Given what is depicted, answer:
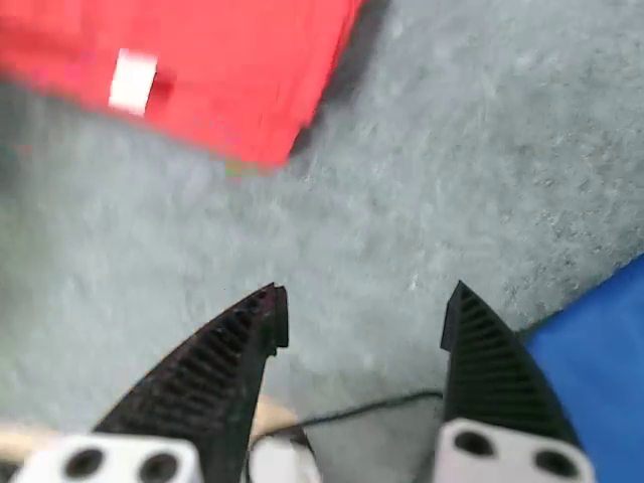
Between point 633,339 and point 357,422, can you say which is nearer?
point 633,339

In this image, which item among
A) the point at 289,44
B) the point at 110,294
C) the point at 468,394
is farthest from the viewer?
the point at 110,294

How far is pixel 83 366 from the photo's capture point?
0.253 m

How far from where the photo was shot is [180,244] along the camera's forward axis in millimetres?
234

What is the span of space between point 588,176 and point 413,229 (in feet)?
0.281

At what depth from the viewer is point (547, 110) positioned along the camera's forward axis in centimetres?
21.3

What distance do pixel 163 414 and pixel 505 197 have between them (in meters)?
0.191

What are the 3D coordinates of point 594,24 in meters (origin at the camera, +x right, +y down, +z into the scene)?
(0.124, -0.094, 0.204)

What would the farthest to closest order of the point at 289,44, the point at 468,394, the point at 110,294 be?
the point at 110,294 → the point at 289,44 → the point at 468,394

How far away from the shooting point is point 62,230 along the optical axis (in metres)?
0.235

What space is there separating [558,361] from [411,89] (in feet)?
0.470

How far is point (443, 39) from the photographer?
20.8cm

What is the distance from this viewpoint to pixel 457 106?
8.42 inches

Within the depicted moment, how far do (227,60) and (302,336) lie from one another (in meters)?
0.141

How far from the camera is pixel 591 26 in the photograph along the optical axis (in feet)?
0.671

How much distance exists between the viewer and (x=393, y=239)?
0.231 meters

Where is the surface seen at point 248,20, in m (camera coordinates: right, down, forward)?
(-0.030, -0.094, 0.202)

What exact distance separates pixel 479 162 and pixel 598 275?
0.084 meters

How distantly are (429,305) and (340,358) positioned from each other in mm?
55

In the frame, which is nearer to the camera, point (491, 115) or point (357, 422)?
point (491, 115)

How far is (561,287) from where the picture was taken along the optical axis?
0.232 metres

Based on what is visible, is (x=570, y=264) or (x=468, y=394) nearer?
(x=468, y=394)

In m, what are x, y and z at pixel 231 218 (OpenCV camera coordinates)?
(-0.042, -0.008, 0.230)
